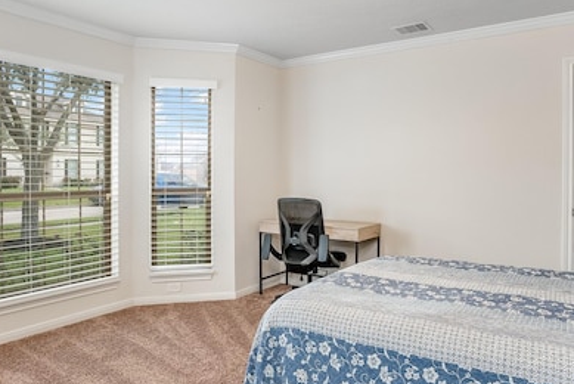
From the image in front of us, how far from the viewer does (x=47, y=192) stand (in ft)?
11.8

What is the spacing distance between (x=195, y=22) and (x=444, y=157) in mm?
2495

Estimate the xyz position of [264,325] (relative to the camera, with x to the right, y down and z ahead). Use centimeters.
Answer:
(-10, 59, 196)

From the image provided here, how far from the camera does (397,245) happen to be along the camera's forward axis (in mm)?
4272

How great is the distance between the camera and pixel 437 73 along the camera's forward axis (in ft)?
13.3

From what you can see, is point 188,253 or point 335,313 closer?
point 335,313

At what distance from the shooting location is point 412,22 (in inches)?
144

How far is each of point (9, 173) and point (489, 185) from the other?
3.89 metres

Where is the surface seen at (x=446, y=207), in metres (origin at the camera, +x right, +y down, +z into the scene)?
(1.46, 0.14, 4.02)

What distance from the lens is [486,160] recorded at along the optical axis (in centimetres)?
382

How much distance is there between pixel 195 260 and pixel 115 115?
5.11 ft

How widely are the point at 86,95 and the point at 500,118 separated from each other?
3582 millimetres

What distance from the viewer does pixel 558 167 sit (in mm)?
3511

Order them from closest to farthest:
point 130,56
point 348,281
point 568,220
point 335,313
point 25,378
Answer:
point 335,313 → point 348,281 → point 25,378 → point 568,220 → point 130,56

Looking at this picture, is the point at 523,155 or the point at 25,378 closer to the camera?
the point at 25,378

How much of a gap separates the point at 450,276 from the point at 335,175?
241 cm

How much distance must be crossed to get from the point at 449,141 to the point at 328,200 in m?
1.37

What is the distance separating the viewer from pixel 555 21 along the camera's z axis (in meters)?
3.46

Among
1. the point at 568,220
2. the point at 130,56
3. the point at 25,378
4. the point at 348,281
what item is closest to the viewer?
the point at 348,281

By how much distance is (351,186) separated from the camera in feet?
14.9

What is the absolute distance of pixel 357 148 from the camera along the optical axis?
4514 millimetres

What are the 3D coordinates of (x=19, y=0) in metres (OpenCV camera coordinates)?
(-1.96, -1.40, 3.26)

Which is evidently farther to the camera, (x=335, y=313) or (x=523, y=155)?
(x=523, y=155)
